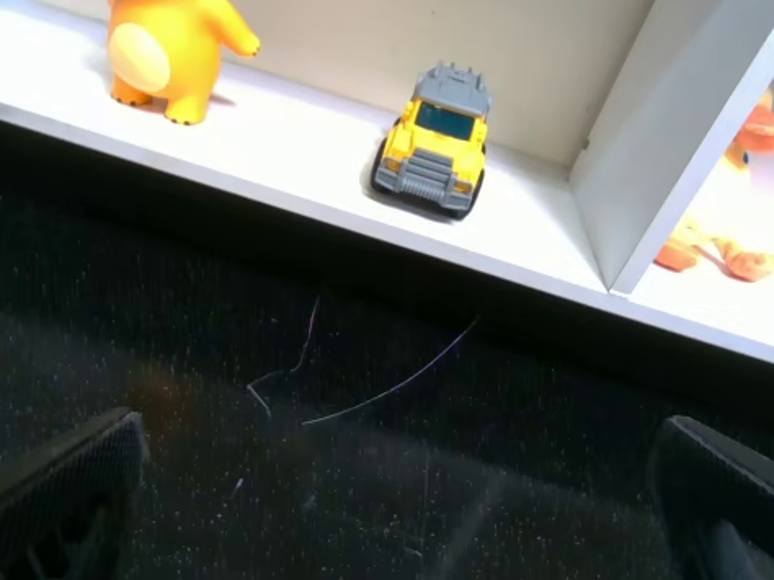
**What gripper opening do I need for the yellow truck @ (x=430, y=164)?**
2.0 in

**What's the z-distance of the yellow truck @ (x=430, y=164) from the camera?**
11.5 in

